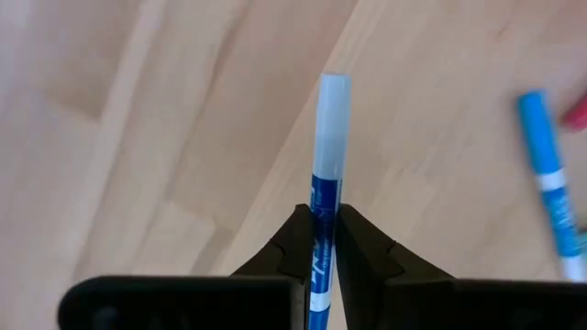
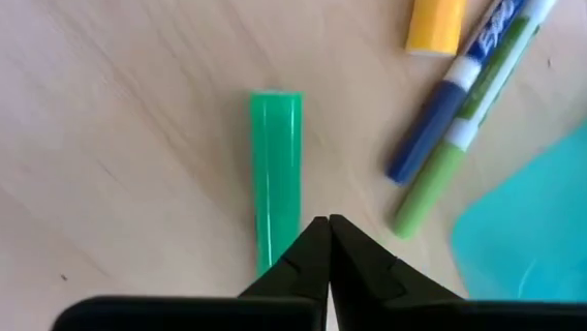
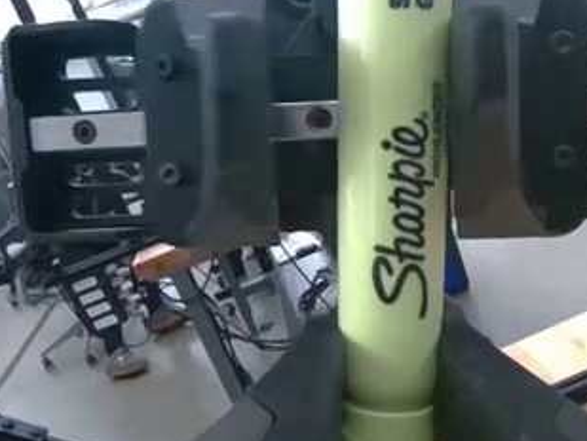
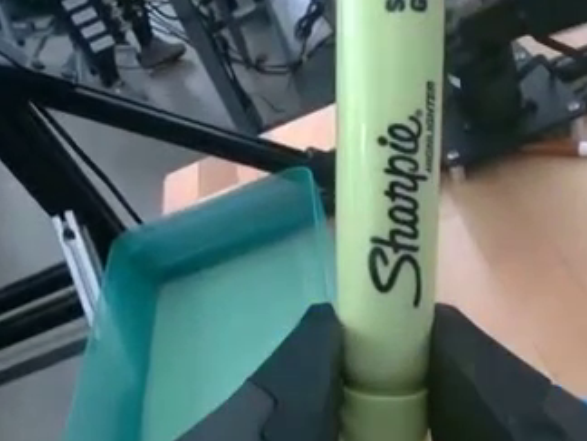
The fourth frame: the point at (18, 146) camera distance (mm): 472
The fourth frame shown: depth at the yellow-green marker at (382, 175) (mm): 93
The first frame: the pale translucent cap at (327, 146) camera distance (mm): 87
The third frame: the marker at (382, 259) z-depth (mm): 92
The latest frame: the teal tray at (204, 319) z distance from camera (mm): 501
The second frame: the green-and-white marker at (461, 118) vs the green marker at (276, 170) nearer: green marker
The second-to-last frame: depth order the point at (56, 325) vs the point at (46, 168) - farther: point at (56, 325)
